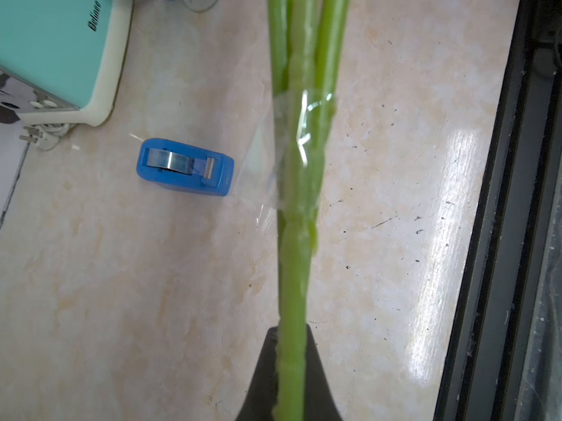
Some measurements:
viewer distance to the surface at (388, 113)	0.299m
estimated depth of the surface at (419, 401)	0.260m
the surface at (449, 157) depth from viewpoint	0.278m
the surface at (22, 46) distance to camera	0.289m
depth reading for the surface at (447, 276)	0.266m
